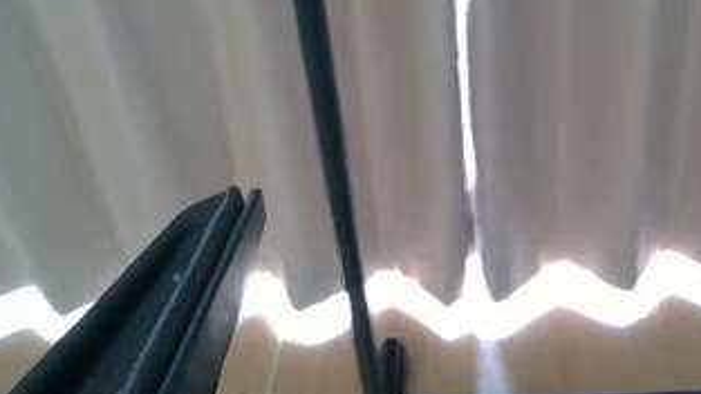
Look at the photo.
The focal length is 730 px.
Compared with the spot at x=388, y=278, is the spot at x=160, y=16 closer to the camera? Write 1 for yes and 0 for no.
1
How far is it from the spot at x=209, y=30 over to the spot at x=388, y=278?
Around 16.4 inches
In this picture, how far from the camera is the spot at x=209, y=30?
Around 34.6 inches
Depth to the spot at x=148, y=1, please.
Around 34.1 inches
What depth would a depth sensor at the camera report for the spot at x=131, y=106?
Around 37.1 inches
Camera distance of the spot at x=603, y=202?
Around 36.4 inches
Between the spot at x=148, y=1 and the spot at x=155, y=19, how far is it?
Around 0.8 inches
